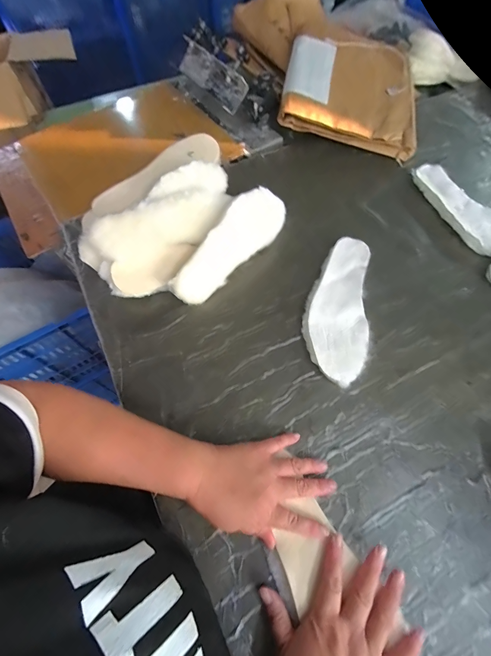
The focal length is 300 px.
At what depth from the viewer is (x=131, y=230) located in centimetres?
44.7

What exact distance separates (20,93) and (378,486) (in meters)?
1.171

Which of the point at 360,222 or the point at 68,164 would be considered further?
the point at 68,164

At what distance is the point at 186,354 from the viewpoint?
0.439 meters

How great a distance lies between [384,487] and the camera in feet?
1.212

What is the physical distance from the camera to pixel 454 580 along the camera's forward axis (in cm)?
33.0

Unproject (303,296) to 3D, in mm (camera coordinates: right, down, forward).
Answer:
(94, -52, 488)

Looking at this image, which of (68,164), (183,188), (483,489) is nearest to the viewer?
(483,489)

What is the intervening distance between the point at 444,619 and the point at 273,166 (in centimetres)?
71.7

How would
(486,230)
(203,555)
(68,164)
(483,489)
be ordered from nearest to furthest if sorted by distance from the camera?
(203,555)
(483,489)
(486,230)
(68,164)

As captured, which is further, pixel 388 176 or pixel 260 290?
pixel 388 176

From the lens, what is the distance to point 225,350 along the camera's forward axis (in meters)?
0.447

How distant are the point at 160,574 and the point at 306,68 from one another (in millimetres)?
879

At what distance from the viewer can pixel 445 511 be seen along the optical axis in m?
0.359

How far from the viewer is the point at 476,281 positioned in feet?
1.649

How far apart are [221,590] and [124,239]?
458 millimetres

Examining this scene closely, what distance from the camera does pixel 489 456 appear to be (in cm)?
38.5

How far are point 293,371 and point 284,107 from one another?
51.9 centimetres

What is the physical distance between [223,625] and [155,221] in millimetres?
505

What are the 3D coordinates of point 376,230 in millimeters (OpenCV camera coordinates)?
(242, -180, 553)

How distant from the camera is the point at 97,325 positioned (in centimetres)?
45.4

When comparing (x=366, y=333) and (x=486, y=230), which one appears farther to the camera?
(x=486, y=230)

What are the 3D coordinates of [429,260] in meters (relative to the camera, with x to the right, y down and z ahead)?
(0.323, -0.117, 0.522)
